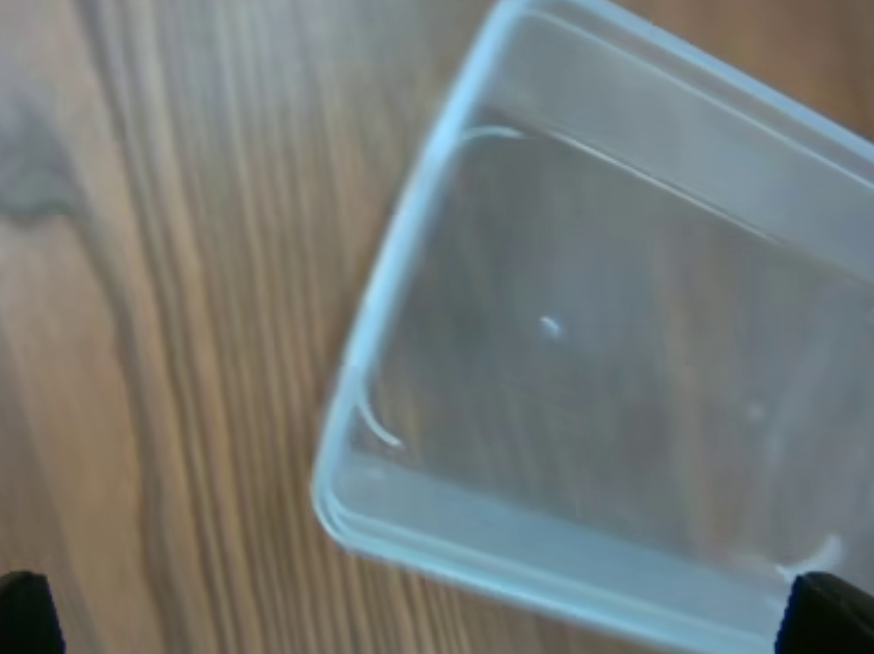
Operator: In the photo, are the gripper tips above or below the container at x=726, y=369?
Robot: below
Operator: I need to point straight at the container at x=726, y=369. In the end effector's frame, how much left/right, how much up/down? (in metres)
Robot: right: 0.14 metres; down: 0.10 metres
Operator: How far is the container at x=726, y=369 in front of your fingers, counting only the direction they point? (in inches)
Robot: 10 inches
